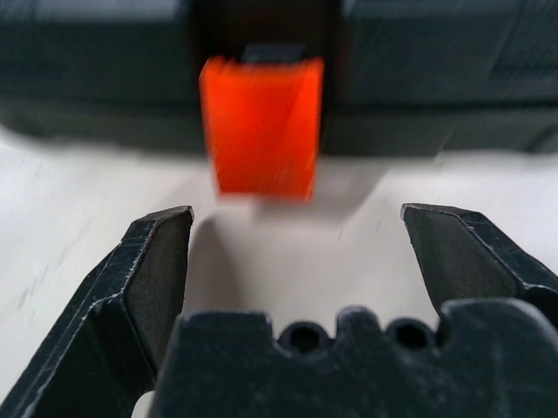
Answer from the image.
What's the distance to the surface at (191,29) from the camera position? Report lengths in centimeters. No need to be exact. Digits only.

8

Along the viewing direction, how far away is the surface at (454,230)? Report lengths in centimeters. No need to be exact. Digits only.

8

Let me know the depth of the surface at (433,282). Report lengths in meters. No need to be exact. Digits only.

0.09

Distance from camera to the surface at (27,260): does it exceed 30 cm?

no

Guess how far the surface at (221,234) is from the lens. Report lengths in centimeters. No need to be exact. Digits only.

11

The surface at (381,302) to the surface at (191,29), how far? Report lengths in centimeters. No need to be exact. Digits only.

8

